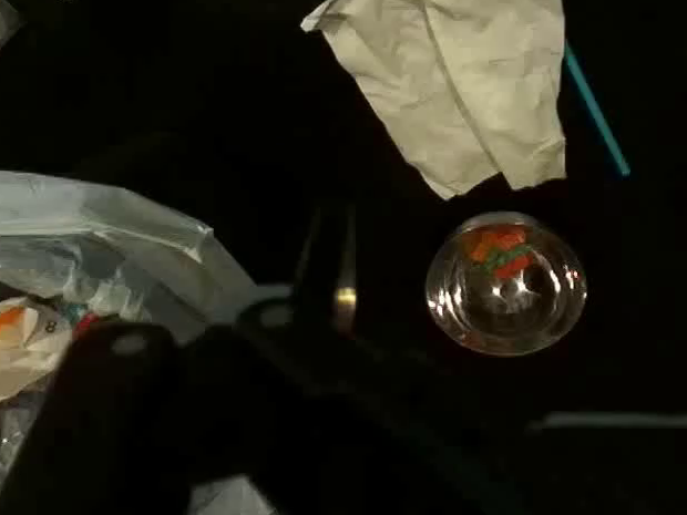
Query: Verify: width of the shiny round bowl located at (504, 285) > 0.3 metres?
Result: no
